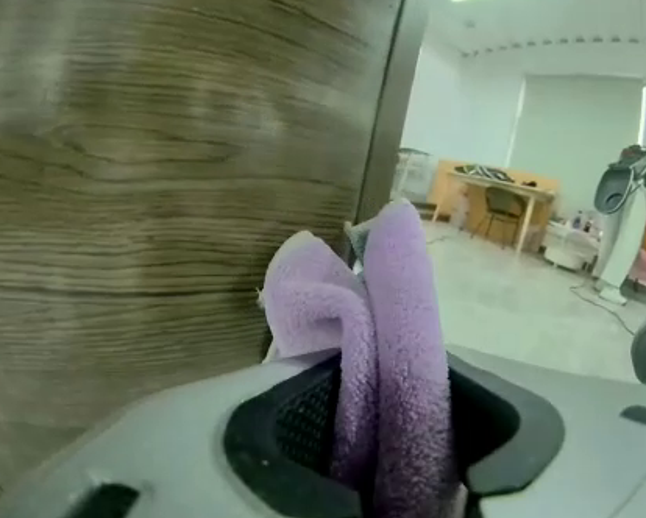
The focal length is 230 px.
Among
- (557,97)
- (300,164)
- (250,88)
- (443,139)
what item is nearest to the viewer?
(250,88)

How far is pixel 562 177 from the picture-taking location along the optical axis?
196.1cm

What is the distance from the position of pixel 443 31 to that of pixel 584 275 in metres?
3.98

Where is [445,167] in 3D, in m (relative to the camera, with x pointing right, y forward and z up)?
(2.023, 3.420, 1.544)

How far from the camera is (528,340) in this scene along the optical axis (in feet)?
2.54

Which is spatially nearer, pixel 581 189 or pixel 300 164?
pixel 300 164

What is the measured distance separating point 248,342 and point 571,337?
142.4 cm

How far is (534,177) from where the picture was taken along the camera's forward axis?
2.17 meters

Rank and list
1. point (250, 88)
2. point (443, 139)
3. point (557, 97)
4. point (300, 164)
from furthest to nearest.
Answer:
point (443, 139), point (557, 97), point (300, 164), point (250, 88)

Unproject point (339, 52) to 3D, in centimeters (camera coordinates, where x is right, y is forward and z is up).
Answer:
(0.2, 9.0, 9.9)

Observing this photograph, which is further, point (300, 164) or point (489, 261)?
point (489, 261)

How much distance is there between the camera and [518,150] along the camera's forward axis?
8.018 ft

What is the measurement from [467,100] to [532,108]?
3.779ft

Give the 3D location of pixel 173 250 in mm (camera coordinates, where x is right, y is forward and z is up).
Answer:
(-67, 104, 3)

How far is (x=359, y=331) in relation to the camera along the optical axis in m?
0.08

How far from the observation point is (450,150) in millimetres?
3426

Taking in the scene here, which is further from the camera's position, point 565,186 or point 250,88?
point 565,186

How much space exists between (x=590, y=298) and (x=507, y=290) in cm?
87.2

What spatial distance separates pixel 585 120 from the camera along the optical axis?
4.907 ft

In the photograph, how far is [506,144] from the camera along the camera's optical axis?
8.377ft

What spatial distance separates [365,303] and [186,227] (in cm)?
8.3

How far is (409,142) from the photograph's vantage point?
13.910ft

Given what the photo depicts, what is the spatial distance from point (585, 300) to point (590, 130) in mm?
2466
